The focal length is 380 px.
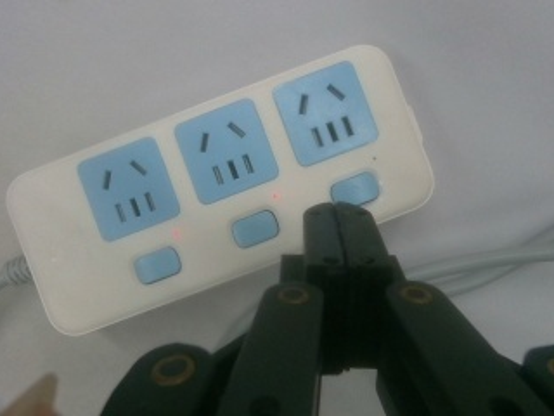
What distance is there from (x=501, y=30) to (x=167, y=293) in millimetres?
191

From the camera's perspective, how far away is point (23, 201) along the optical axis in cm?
15.7

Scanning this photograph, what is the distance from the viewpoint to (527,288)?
170 millimetres

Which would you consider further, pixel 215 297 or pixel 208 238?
pixel 215 297

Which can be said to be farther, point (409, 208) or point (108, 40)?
point (108, 40)

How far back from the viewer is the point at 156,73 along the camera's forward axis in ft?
0.596

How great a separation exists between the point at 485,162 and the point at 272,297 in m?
0.145

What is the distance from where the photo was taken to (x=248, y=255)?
150 millimetres

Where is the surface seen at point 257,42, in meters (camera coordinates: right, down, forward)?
(-0.009, -0.078, 0.178)

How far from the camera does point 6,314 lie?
0.188m

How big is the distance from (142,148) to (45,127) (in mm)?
67

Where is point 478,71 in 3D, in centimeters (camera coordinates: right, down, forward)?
(9.5, -6.4, 17.1)

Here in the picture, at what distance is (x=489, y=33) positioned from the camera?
0.559 feet

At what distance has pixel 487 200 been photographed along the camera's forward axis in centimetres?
17.1

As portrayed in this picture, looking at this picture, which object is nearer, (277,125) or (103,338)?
(277,125)

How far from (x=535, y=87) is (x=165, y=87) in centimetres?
17.5

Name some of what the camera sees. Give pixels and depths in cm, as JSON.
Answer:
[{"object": "strip", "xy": [220, 182], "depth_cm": 15.0}]

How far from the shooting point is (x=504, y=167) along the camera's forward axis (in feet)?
0.558
